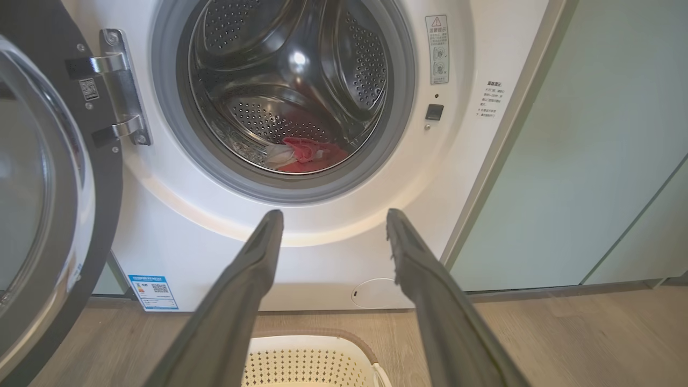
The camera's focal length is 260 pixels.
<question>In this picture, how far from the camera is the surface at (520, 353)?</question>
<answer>Estimated at 587 millimeters.</answer>
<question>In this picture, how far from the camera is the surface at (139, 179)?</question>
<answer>Estimated at 373 millimeters.</answer>
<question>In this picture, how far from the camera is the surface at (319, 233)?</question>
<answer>Estimated at 482 millimeters.</answer>
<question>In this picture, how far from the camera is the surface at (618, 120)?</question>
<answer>Estimated at 409 millimeters.</answer>
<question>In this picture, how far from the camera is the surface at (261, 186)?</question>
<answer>Estimated at 421 millimeters.</answer>
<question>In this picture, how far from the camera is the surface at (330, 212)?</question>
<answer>Estimated at 462 millimeters.</answer>
